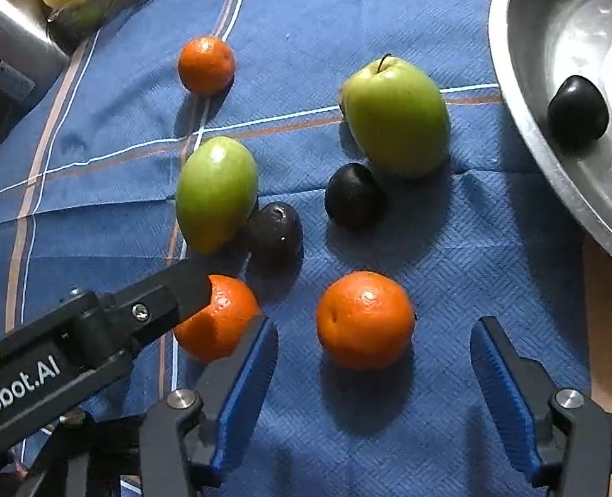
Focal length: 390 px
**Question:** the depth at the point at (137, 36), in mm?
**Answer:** 294 mm

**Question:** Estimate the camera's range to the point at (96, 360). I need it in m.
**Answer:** 0.077 m

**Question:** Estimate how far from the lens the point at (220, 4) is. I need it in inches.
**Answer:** 10.0 in

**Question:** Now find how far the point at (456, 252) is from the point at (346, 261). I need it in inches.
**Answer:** 1.8 in

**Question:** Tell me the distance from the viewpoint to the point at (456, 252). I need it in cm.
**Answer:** 14.6 cm

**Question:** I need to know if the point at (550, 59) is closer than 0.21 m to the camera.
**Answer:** yep

